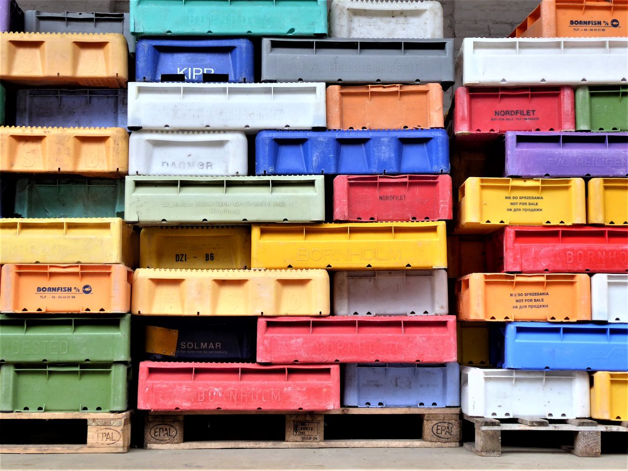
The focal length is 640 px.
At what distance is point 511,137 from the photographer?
17.8 feet

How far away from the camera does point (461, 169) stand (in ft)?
20.3

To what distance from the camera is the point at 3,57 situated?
5.51 m

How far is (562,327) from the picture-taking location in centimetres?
526

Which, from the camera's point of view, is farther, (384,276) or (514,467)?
(384,276)

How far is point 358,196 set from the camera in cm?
545

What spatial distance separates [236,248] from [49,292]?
5.14 ft

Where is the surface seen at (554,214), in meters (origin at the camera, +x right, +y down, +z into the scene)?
(2.01, -0.17, 5.37)

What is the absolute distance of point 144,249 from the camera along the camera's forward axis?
18.5 feet

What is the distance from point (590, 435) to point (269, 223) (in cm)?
307

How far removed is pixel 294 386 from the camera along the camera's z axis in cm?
516

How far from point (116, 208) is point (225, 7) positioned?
80.0 inches

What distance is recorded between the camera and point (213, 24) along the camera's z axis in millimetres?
5676

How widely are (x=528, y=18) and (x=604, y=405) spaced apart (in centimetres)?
363

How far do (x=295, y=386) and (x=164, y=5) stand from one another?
11.4 feet

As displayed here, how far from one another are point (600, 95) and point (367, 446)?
142 inches

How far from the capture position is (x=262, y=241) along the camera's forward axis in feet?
17.6

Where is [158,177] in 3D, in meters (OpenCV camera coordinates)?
(-1.29, -0.48, 5.34)

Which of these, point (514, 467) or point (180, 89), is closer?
point (514, 467)

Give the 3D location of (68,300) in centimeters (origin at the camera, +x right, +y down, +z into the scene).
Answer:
(-199, 52, 521)

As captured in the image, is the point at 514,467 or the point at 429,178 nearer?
the point at 514,467
